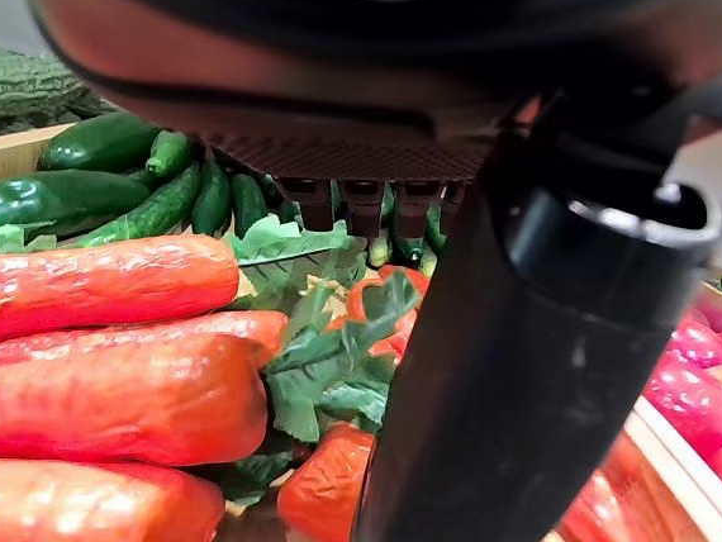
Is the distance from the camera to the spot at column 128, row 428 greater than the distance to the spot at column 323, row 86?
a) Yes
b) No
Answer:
a
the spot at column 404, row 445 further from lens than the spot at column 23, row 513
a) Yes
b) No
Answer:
b
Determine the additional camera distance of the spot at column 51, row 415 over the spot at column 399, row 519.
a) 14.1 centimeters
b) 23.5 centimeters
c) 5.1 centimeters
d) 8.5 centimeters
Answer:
c
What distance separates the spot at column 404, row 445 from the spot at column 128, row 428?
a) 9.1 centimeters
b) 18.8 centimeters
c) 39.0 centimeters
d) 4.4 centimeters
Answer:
a
